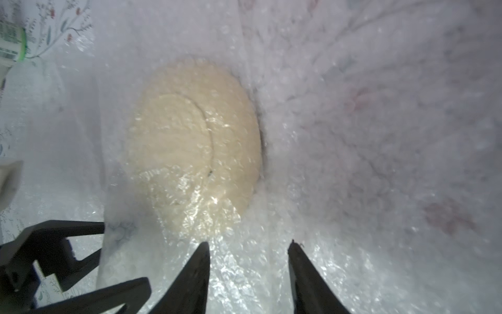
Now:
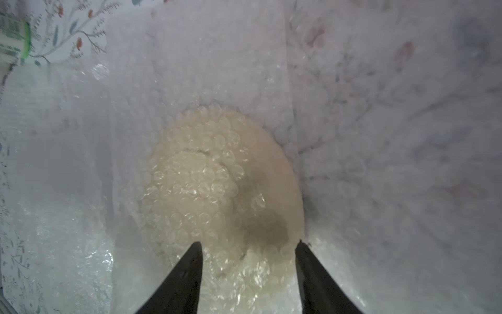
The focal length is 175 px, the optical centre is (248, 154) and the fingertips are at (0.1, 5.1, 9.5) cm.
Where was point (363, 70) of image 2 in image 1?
[288, 20]
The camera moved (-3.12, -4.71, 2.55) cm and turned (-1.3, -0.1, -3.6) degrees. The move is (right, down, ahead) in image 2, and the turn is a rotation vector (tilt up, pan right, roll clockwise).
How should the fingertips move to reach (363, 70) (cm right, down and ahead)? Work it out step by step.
In image 1: (288, 20)
Lens distortion: small
Corrected for the turn = (288, 20) rotated by (1.3, 0.1, 3.6) degrees = (298, 16)
Shift in x = 298 - 363 = -65 px
Pixels from centre = 298 - 248 = 50 px
Depth = (focal length * move right - pixels from centre * move ahead) / shift = (175 * (-3.12) - 50 * 2.55) / (-65) = (-546 - 127.5) / (-65) = -673.5 / (-65) = 10.4 cm
Right of the camera: about 6.8 cm
Down from the camera: about -4.6 cm
From the fingertips = (right, down, depth) - fingertips = (6.8, -4.6, 10.4) - (0.1, 5.1, 9.5) = (6.7, -9.7, 0.9) cm
Between the fingers? no
